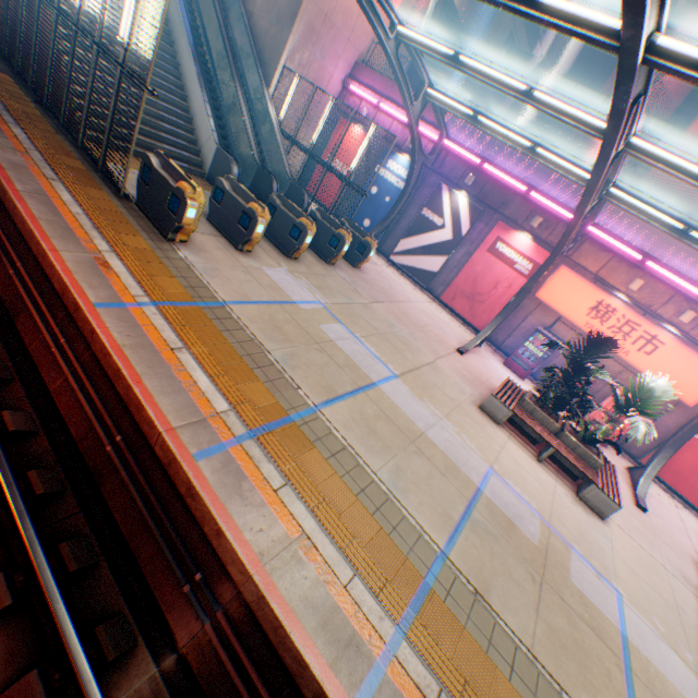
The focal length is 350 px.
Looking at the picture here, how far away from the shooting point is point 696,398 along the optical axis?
12.5 metres

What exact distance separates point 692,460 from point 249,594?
16503mm

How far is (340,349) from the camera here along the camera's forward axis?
8.39 metres

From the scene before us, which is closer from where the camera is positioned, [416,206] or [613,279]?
[613,279]

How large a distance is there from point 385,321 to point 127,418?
8233mm

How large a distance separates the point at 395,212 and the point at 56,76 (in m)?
12.6

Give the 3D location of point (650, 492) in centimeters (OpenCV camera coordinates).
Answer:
(1071, 509, 1239)

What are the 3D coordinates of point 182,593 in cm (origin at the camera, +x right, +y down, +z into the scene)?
(-191, 282, 402)

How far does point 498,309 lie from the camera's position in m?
15.9

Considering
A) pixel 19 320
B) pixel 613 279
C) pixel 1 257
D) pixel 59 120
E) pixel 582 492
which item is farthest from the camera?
pixel 613 279

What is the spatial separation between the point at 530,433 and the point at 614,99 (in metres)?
7.88

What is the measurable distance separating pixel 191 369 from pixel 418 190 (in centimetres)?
1579

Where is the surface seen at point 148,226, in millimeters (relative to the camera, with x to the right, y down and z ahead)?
(-4673, -2865, 8148)

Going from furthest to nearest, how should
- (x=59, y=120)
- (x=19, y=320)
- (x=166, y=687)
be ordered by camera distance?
(x=59, y=120) > (x=19, y=320) > (x=166, y=687)

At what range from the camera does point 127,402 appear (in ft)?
15.6

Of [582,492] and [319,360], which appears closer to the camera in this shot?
[319,360]

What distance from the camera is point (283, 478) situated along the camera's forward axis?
473cm

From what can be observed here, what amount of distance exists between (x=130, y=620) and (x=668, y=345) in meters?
16.9

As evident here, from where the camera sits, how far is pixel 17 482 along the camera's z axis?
4.06m

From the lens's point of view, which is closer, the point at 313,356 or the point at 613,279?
the point at 313,356

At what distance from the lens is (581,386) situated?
10398mm

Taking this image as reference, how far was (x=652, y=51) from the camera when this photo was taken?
15.9 feet

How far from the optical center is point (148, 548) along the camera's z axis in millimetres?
4258
